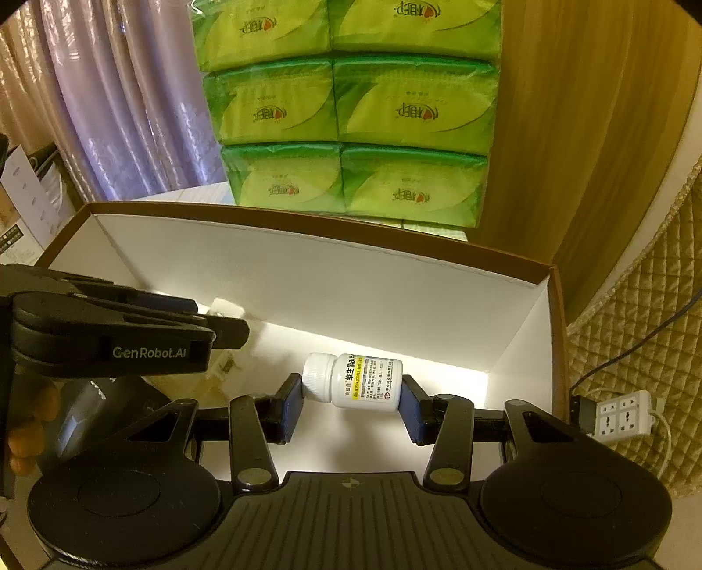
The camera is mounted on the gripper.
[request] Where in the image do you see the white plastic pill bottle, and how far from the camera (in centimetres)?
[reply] <356, 382>, 12.3 centimetres
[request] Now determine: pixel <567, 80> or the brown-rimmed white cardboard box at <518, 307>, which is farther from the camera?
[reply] pixel <567, 80>
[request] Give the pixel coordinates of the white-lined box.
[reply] <307, 281>
